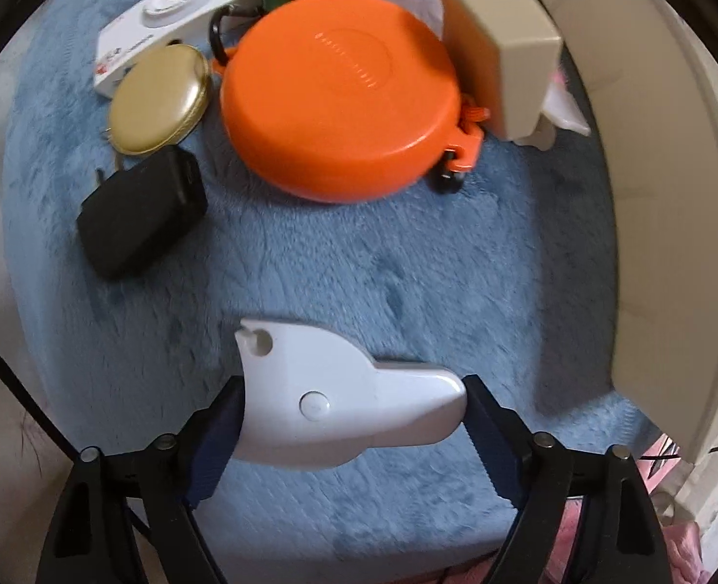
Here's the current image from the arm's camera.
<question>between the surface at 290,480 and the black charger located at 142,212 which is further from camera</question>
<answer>the surface at 290,480</answer>
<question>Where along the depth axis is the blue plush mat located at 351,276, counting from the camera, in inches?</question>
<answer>3.9 in</answer>
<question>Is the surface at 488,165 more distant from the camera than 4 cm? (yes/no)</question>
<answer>yes</answer>
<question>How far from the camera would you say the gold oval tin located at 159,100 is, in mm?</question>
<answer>76 mm</answer>
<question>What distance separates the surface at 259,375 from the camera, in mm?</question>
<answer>92 mm</answer>
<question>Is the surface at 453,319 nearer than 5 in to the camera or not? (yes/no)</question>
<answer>yes</answer>
